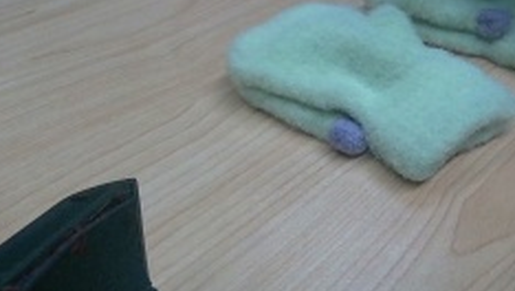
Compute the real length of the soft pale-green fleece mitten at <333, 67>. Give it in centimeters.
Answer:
~10.7 cm
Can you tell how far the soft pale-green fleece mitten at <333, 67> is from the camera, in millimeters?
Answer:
~196 mm
